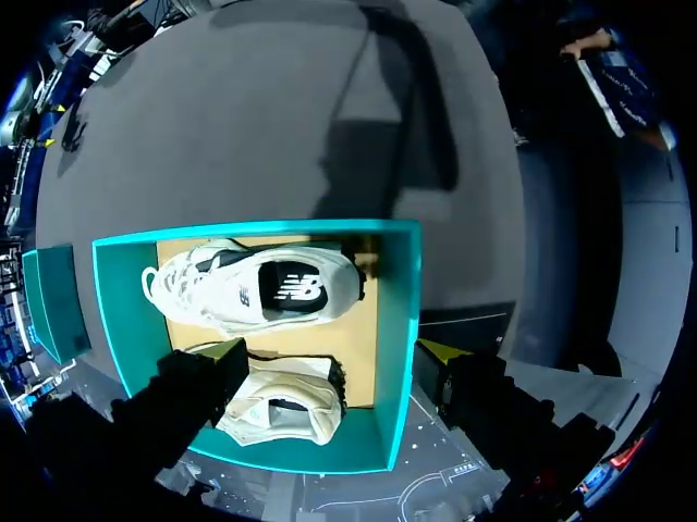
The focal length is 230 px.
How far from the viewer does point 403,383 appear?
17.9cm

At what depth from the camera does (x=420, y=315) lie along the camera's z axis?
1.053 feet

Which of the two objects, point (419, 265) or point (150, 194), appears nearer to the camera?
point (419, 265)

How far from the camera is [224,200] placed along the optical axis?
29.4 cm

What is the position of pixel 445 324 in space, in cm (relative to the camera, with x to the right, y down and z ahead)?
(16.4, 10.0, 32.4)

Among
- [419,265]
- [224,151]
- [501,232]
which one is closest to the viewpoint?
[419,265]

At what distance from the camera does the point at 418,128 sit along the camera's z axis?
291 millimetres

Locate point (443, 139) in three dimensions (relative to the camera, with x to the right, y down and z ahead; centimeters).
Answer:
(15.8, -18.5, 29.4)

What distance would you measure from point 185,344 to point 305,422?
0.776 feet

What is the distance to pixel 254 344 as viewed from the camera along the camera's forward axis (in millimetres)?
311

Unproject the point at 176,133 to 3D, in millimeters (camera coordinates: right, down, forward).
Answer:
(-283, -220, 278)

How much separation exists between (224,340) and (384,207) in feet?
1.013

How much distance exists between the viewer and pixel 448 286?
31.7 cm

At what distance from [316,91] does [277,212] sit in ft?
0.649

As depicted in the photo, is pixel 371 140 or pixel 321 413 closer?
pixel 321 413

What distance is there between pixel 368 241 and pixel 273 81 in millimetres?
301

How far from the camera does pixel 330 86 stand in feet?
0.917

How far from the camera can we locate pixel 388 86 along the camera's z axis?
0.923 feet

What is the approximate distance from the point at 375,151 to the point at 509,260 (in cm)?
28.3

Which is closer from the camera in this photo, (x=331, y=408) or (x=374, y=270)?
(x=331, y=408)

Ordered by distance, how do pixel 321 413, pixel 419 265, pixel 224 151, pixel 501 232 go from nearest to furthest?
pixel 419 265
pixel 321 413
pixel 224 151
pixel 501 232

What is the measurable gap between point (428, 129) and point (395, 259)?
0.226 meters

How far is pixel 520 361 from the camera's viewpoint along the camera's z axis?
0.345 m
